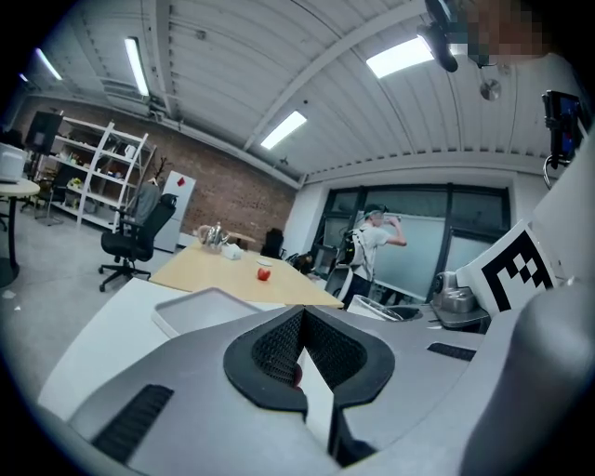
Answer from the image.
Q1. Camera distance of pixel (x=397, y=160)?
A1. Depth: 188.4 centimetres.

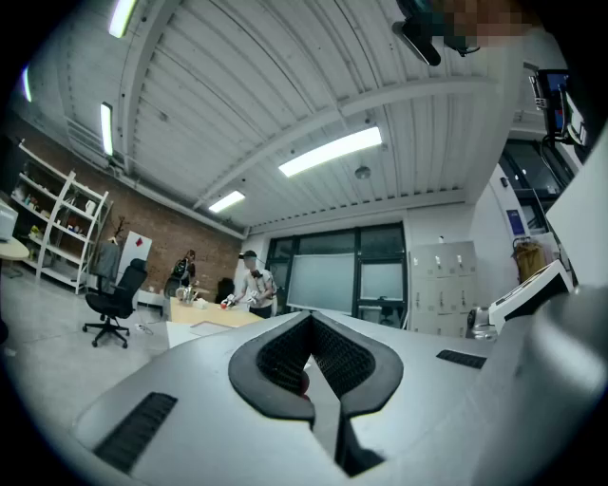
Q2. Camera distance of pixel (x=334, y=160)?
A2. Depth: 182.1 centimetres.

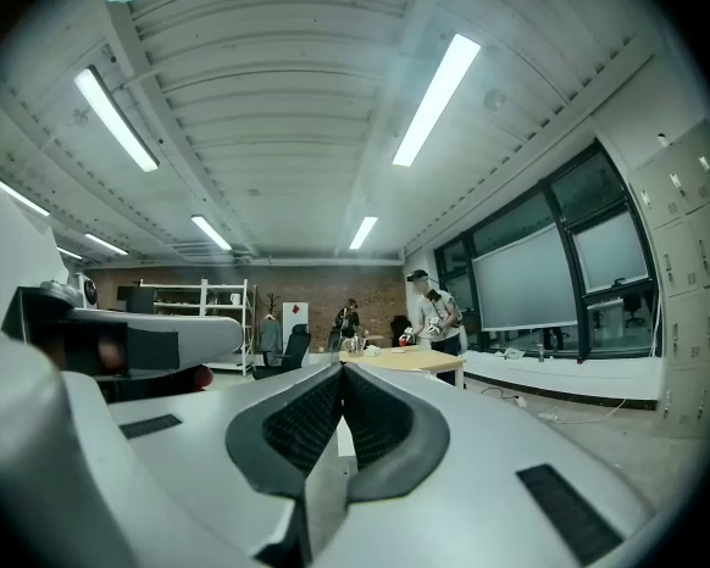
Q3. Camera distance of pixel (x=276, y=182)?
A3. Depth: 202.4 centimetres.

